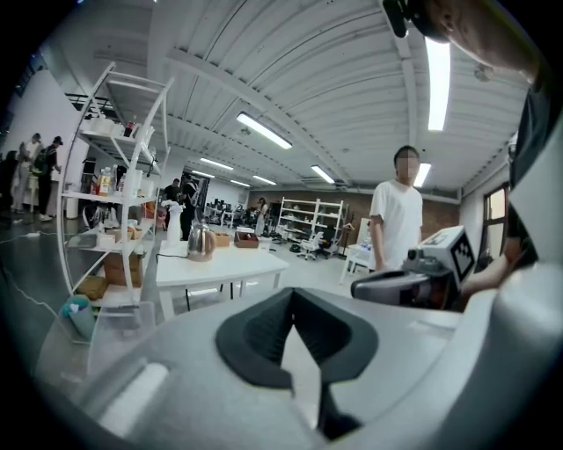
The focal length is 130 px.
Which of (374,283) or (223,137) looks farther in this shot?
(223,137)

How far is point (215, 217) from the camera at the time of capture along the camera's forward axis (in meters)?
4.84

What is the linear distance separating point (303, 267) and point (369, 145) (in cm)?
310.2

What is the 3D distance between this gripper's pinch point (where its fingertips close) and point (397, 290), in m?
0.13

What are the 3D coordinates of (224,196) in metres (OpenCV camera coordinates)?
(-2.749, -1.167, 5.442)

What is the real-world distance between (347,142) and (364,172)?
160.7 centimetres

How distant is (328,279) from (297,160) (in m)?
3.48

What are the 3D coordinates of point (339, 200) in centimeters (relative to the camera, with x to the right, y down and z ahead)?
(200.0, -86.3, 493.2)

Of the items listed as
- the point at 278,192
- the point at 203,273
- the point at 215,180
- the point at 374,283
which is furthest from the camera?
the point at 278,192

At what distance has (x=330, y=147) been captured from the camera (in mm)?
2821

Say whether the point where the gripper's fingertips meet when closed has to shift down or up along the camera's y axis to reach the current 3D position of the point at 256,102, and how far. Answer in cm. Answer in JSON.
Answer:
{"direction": "up", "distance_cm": 190.0}

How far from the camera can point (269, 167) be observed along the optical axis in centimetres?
493.4

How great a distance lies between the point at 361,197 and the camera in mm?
4480

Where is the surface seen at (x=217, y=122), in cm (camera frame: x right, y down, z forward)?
(-158.3, -228.3, 238.3)

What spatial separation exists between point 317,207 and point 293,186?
1.54 m

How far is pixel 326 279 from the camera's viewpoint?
2.54 meters

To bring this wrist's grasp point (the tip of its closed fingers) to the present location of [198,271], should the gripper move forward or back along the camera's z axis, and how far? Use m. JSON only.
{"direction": "forward", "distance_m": 0.468}

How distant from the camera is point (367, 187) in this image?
421.8 centimetres

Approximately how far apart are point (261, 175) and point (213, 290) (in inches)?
197.11

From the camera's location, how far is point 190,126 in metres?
2.39

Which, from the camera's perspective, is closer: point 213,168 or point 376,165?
point 376,165

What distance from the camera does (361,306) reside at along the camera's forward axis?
61 mm

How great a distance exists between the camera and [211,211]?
191.21 inches

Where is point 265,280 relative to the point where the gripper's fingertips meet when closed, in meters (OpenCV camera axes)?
(-0.374, 0.899, 1.952)

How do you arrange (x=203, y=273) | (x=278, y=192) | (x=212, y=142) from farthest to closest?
(x=278, y=192) > (x=212, y=142) > (x=203, y=273)

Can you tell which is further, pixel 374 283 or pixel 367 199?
pixel 367 199

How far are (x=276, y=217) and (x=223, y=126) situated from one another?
3876 millimetres
